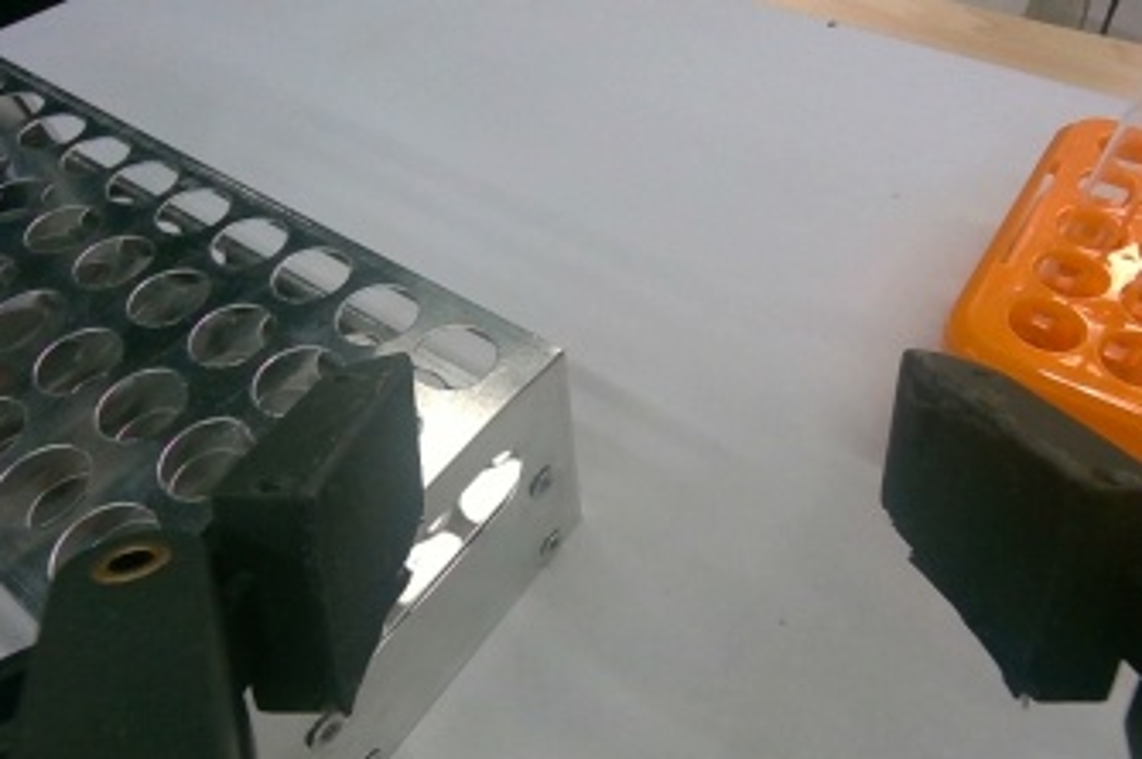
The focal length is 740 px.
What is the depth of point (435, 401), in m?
0.151
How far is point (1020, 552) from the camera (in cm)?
7.9
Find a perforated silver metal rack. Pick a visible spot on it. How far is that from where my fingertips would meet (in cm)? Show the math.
Where the fingertips would meet: pixel (659, 467), depth: about 11.2 cm
Perforated silver metal rack: pixel (121, 309), depth: about 17.1 cm
Forward = object depth - fingertip depth = 17.1 - 11.2 = 5.9 cm
Right of the fingertips: about -12.0 cm
Down from the fingertips: about -3.2 cm
Distance = sqrt(forward^2 + right^2 + down^2) = sqrt(5.9^2 + (-12.0)^2 + (-3.2)^2) = 13.7 cm
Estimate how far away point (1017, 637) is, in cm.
7.9
